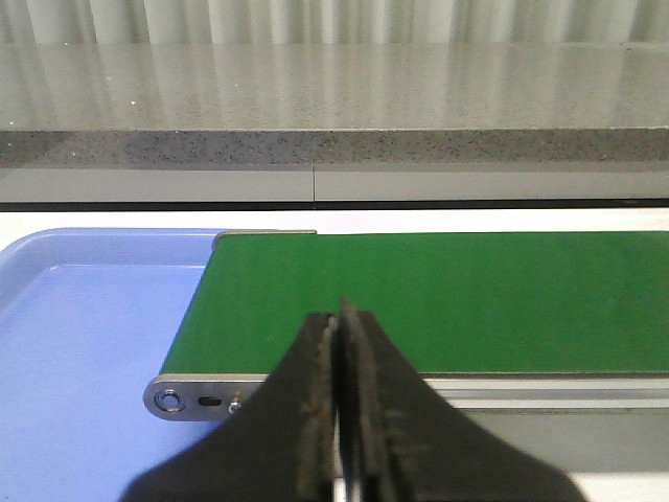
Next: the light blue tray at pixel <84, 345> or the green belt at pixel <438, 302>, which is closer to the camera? green belt
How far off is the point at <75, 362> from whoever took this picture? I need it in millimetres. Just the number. 365
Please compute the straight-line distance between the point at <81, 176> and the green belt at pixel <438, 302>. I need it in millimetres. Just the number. 437
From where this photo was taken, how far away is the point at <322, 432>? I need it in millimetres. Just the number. 66
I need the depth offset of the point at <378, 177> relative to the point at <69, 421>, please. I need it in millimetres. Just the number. 246
